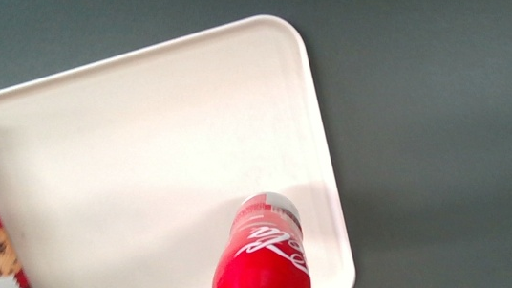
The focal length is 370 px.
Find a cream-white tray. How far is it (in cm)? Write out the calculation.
Pixel: (119, 163)
Edge pixels: (13, 241), (328, 151)
Size in pixels = √((328 − 13)² + (241 − 151)²) = 328 px
Actual size ≈ 29.9 cm
Distance from the camera = focal length × actual size ÷ size in pixels = 370 × 29.9 ÷ 328 = 33.7 cm
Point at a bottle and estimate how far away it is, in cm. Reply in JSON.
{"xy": [262, 276], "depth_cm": 14.5}
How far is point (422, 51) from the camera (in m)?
0.292
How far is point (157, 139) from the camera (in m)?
0.314
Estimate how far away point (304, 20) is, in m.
0.292
